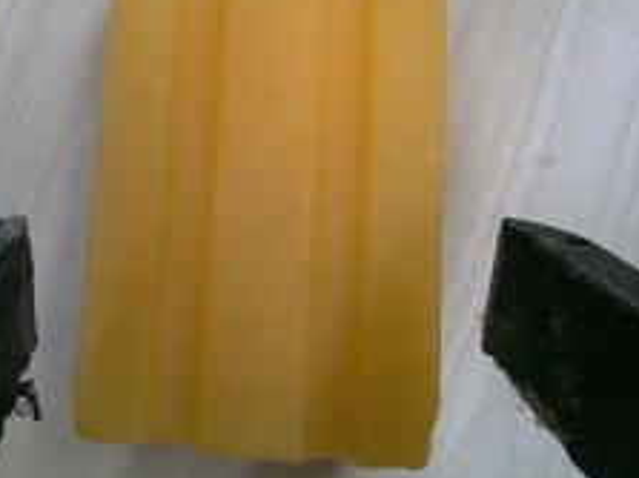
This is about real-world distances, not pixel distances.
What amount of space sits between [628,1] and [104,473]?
0.571 feet

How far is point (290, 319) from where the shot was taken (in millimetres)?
120

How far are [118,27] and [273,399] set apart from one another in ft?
0.269

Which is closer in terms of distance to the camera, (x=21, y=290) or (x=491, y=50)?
(x=21, y=290)

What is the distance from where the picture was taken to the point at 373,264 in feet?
0.403

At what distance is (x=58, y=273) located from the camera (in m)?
0.148

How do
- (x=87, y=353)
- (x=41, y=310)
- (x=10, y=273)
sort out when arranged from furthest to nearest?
(x=41, y=310), (x=87, y=353), (x=10, y=273)

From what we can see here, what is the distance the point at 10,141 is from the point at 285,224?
0.267 ft

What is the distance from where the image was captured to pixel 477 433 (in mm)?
154

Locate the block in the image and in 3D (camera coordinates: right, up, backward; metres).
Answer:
(265,201), at (-0.011, 0.007, -0.122)

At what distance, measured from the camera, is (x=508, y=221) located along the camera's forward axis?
99mm

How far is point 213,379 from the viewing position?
118 millimetres

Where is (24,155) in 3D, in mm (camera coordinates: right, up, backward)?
(-76, 21, -150)

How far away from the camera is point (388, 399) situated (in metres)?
0.121

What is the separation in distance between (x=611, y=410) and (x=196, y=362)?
0.069 m

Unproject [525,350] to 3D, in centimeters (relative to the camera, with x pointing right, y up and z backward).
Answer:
(2.9, -1.6, -9.6)

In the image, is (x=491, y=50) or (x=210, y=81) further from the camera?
(x=491, y=50)

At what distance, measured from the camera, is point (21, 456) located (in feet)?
0.469
